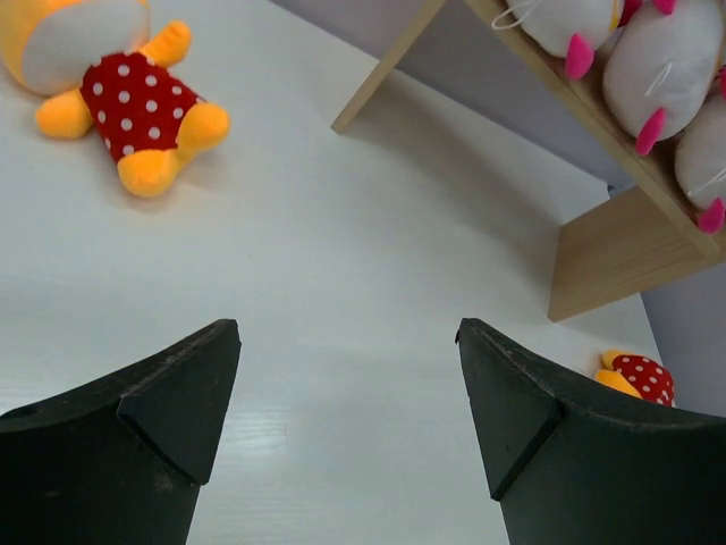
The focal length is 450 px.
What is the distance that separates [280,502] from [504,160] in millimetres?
597

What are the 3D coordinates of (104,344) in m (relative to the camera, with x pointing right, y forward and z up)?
(-0.184, 0.309, -0.046)

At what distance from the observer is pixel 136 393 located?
8.7 cm

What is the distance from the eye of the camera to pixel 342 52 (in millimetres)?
591

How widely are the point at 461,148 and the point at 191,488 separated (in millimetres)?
629

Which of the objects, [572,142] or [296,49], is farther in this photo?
[572,142]

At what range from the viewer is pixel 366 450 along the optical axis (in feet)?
1.275

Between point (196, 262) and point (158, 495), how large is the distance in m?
0.297

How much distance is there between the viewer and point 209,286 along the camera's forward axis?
36.8 cm

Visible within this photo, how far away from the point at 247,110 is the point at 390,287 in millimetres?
239

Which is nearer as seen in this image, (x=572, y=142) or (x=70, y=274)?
(x=70, y=274)

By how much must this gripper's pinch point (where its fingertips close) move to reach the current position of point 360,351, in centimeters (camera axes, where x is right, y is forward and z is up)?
(0.0, 27.5, -5.3)

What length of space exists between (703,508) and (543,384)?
3.8cm

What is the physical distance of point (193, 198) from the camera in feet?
1.281

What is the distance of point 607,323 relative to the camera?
2.284 ft

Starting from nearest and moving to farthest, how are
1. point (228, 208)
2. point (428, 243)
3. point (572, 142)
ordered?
point (228, 208) → point (428, 243) → point (572, 142)

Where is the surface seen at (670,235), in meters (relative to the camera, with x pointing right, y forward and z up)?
(0.356, 0.512, 0.051)

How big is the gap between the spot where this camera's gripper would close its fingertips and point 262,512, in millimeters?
244

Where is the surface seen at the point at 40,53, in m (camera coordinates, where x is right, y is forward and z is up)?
(-0.233, 0.315, 0.161)

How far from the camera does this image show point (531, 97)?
28.08 inches

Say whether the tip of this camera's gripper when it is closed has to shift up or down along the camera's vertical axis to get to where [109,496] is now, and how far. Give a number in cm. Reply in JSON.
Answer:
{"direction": "down", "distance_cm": 2.2}

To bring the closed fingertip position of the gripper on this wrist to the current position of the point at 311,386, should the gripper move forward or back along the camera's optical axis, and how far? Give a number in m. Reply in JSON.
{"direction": "forward", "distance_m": 0.234}

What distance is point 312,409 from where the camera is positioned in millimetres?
376

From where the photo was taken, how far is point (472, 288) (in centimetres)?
54.9

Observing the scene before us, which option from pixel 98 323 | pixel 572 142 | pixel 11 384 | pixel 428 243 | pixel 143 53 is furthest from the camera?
pixel 572 142

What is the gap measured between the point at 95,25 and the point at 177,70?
0.117m

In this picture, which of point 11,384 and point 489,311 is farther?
point 489,311
